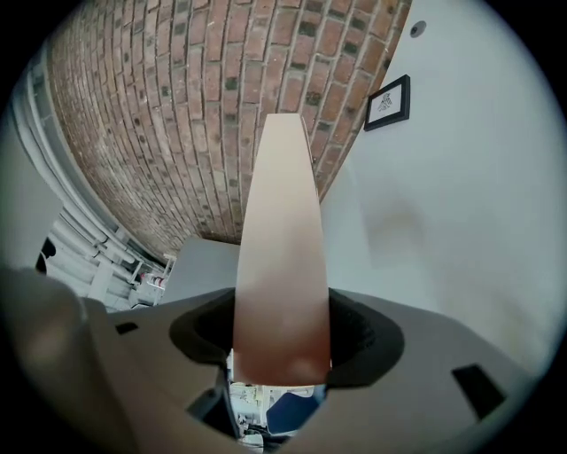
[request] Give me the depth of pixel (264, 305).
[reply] Around 73mm
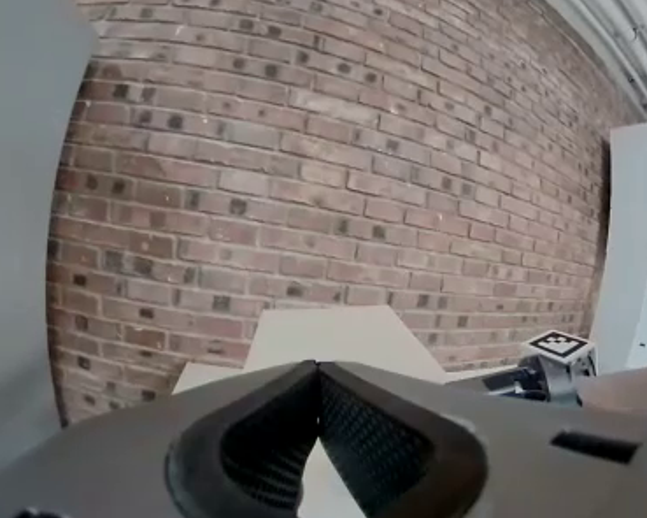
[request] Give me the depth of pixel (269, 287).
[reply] Around 640mm
